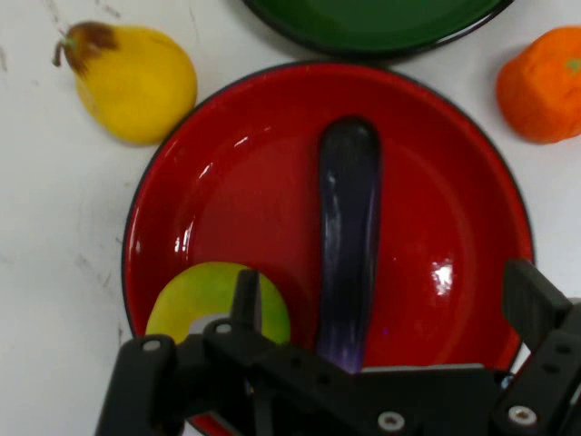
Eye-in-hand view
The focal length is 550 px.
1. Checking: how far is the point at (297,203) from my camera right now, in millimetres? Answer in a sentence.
The point at (297,203) has a depth from the camera of 347 mm.
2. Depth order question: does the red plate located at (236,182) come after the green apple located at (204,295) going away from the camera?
yes
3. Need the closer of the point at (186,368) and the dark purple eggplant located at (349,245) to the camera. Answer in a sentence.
Measured from the camera, the closer of the point at (186,368) and the dark purple eggplant located at (349,245) is the point at (186,368).
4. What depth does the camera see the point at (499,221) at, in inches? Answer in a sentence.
The distance from the camera to the point at (499,221) is 12.1 in.
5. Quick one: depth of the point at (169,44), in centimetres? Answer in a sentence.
The z-distance from the camera to the point at (169,44) is 33.7 cm.
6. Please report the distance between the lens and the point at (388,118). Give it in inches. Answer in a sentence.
The point at (388,118) has a depth from the camera of 13.1 in.
